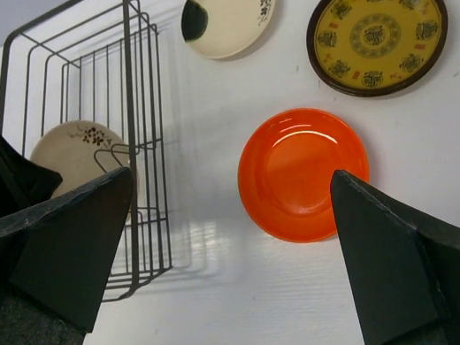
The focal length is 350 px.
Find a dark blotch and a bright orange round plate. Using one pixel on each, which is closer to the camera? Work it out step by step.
Dark blotch: at (194, 19), depth ≈ 52.3 cm
Bright orange round plate: at (303, 173), depth ≈ 40.3 cm
Depths: 40.3 < 52.3
Closer: bright orange round plate
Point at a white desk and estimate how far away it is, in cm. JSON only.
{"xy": [448, 153], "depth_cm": 35.1}
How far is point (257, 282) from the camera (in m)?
0.402
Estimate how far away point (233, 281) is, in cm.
41.5
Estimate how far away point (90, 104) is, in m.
0.589
